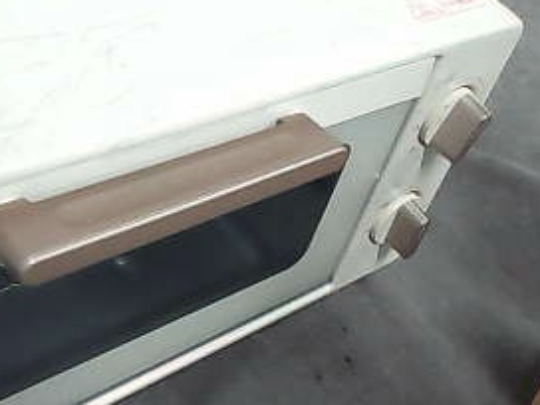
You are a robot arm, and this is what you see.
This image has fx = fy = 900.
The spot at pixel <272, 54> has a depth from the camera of 35.5 cm.
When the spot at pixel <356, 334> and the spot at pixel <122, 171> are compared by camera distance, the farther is the spot at pixel <356, 334>.
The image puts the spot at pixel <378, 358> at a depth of 53.1 cm.
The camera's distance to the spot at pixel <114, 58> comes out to 32.7 cm.
